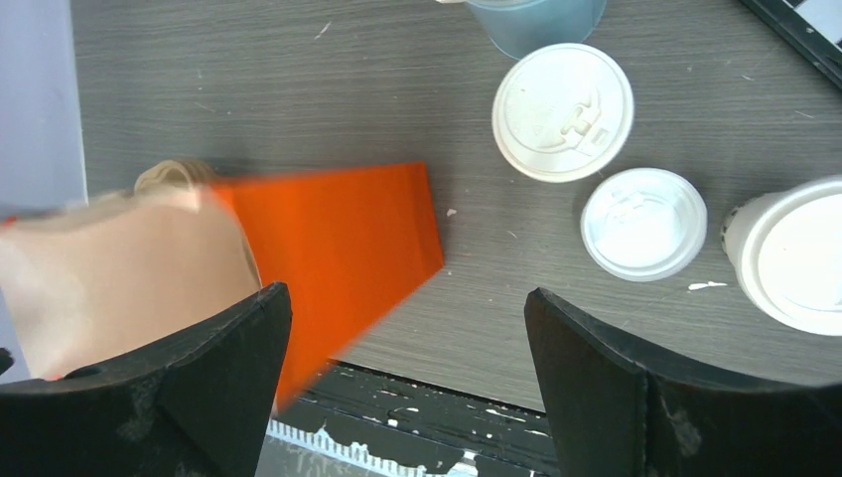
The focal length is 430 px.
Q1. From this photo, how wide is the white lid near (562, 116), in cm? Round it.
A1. 9

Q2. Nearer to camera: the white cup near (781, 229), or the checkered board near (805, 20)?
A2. white cup

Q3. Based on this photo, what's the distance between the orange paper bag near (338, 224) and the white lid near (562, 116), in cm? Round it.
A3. 16

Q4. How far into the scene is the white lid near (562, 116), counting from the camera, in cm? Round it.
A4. 28

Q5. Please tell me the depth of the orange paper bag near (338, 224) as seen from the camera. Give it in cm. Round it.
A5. 29

